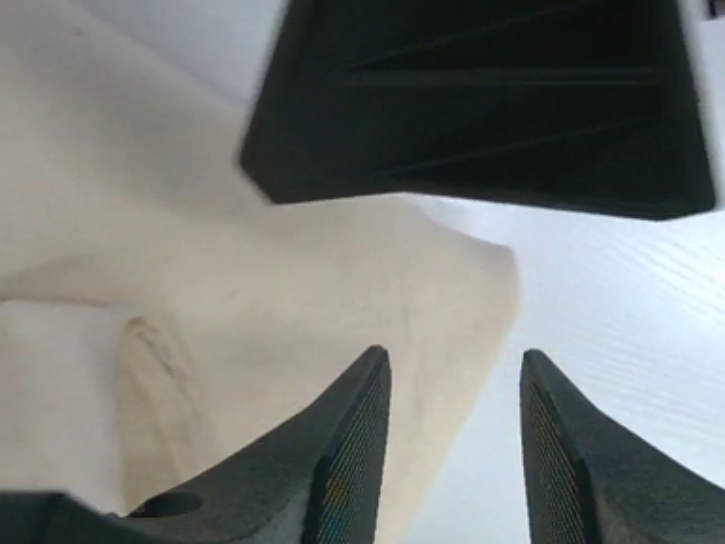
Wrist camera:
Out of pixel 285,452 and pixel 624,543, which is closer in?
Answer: pixel 624,543
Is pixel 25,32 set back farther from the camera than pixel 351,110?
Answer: yes
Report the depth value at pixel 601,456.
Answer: 90 millimeters
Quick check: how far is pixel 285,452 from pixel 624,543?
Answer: 48 millimeters
